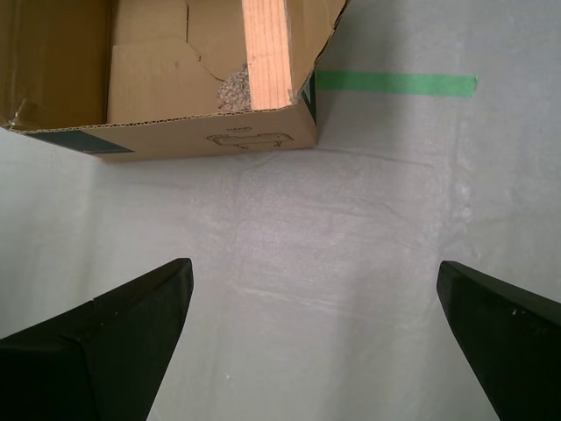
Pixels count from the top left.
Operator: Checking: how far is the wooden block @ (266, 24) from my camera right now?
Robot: approx. 0.265 meters
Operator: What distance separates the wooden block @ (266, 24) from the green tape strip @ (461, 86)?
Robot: approx. 0.174 meters
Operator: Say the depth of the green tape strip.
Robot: approx. 0.293 meters
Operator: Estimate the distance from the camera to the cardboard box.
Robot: approx. 0.364 meters
